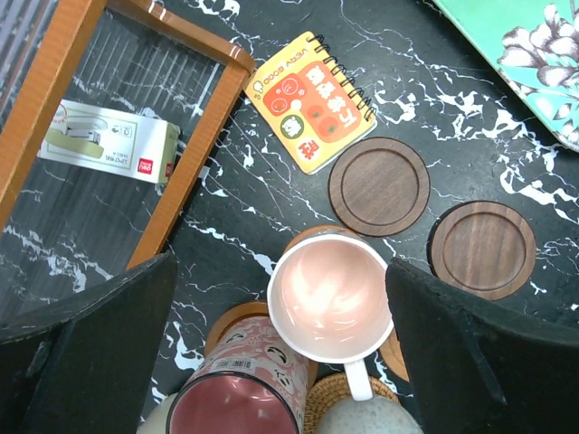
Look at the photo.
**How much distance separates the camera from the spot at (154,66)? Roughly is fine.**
about 34 centimetres

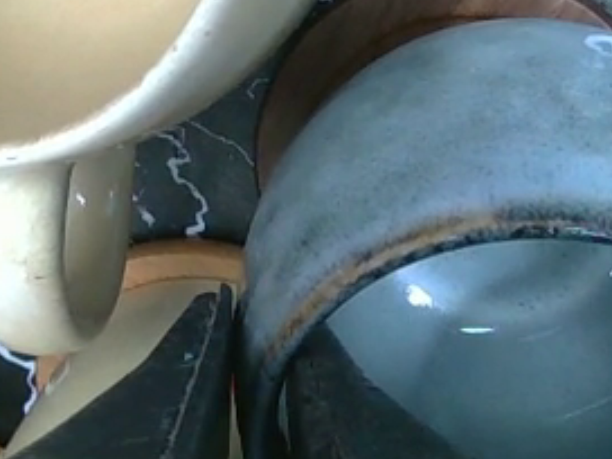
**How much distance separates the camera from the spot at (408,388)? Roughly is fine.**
about 18 centimetres

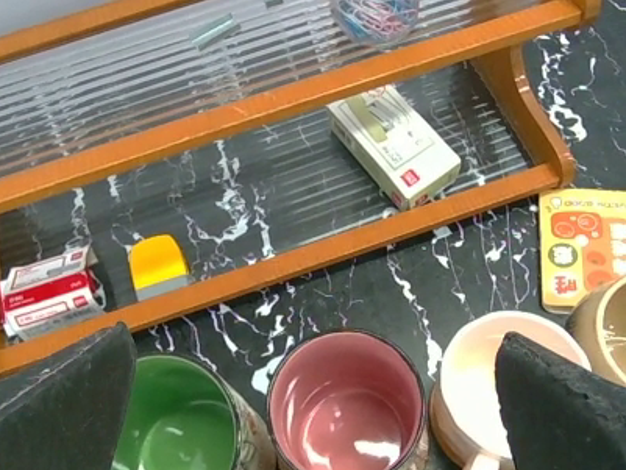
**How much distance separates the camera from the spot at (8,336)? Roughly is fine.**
about 49 centimetres

